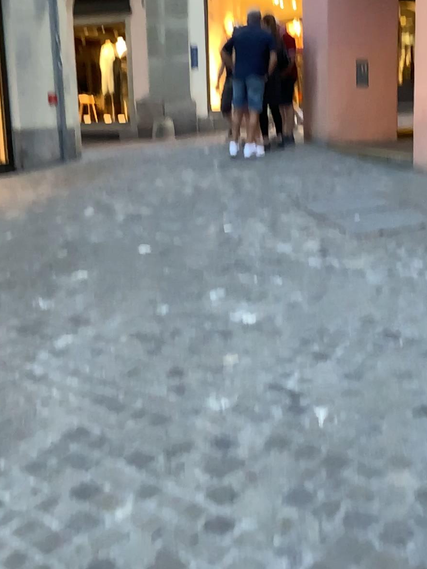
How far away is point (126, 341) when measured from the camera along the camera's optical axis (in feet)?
12.2

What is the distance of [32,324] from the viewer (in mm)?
4151

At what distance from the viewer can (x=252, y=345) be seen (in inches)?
137

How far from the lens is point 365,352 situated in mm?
3248

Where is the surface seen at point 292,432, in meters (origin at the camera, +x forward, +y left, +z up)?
(2.66, -0.27, -0.50)

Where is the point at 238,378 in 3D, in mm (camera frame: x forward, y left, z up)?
(3155, -103, -377)

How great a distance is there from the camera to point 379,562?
194cm

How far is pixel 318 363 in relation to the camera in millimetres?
3202

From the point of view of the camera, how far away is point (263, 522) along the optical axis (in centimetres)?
217

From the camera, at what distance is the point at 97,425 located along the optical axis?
2891mm

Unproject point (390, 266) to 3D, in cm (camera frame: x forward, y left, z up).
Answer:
(453, -105, 11)

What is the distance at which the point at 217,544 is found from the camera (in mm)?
2104
